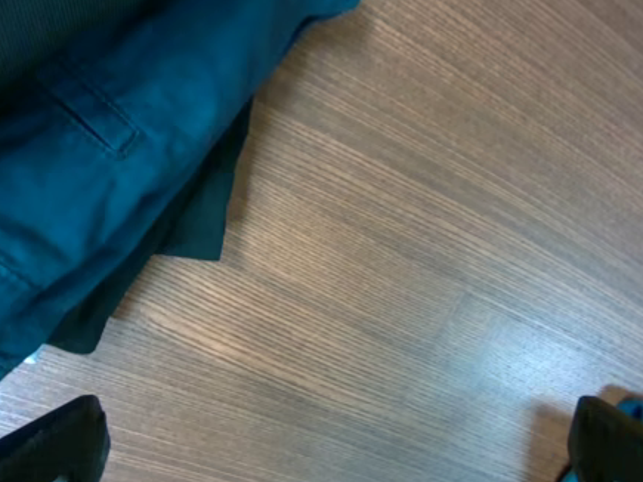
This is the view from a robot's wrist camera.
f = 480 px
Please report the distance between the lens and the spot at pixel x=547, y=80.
284 millimeters
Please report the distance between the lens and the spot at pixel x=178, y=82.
176 millimeters
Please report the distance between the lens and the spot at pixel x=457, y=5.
265 millimeters
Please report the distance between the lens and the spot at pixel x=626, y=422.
77 millimeters
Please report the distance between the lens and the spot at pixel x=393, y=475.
304 millimeters
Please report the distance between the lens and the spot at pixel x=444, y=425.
306 millimeters
